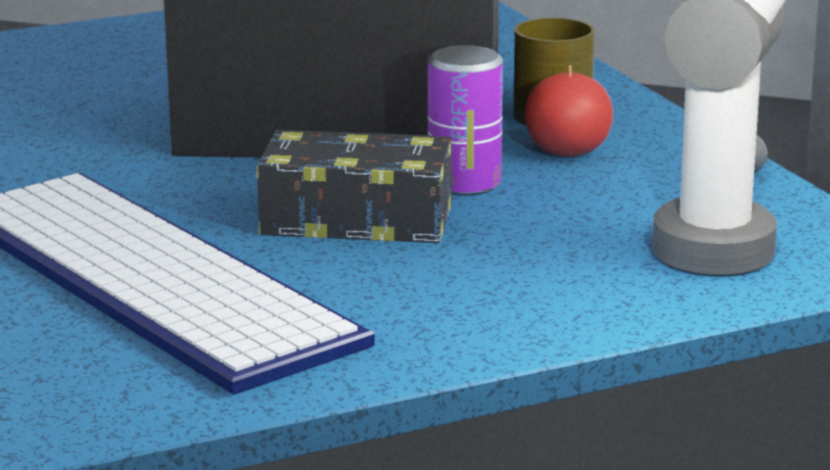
Give the depth of the keyboard at column 172, row 285 relative to the camera. Give it in centimetres. Digits only.
Answer: 170
Give the depth of pixel column 208, row 314 relative to the camera. Give it in centimetres. Digits only.
Answer: 166
Give the depth of the can at column 468, row 114 relative to the camera. Give it in centimetres. Digits only.
Answer: 189
Give the depth of the box at column 355, row 186 relative to the camera. Give it in centimetres. Digits only.
Answer: 181
Give the depth of pixel column 700, row 100 relative to the camera. Give it in centimetres. Digits only.
Answer: 172
Give the depth of pixel column 238, row 465 relative to the camera. Give it in centimetres. Digits only.
Answer: 152
Is it the case that pixel column 767, row 133 lies farther from the camera than pixel column 754, row 105?
Answer: yes
Estimate, in the real 3D scene, the distance from pixel column 767, row 133 to the box at column 355, row 186. Give it in centimetres. Digits only.
Answer: 309
